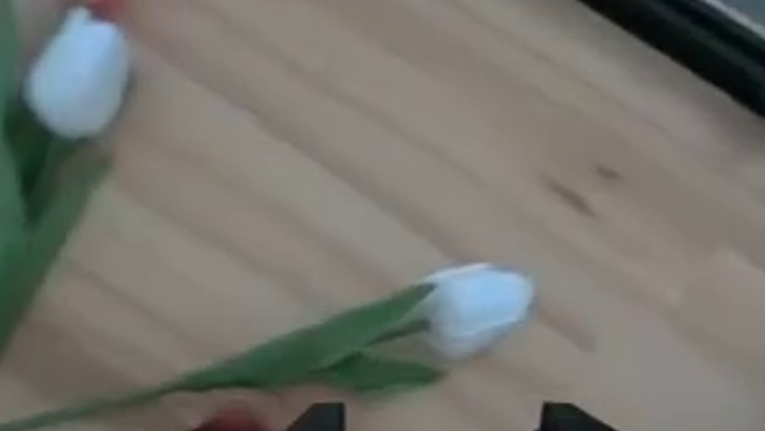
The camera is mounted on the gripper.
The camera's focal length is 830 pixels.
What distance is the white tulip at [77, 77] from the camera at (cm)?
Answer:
The depth is 31cm.
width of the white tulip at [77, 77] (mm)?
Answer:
About 34mm, judging by the image.
